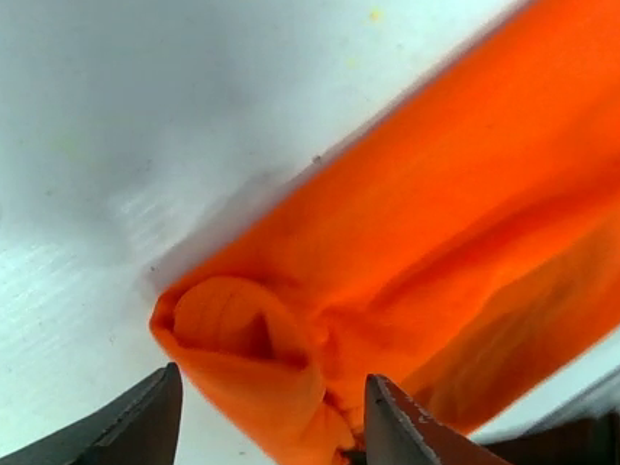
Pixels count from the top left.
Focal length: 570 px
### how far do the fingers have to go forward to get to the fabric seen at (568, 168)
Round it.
10 centimeters

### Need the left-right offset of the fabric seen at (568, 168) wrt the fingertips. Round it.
right: 11 centimeters

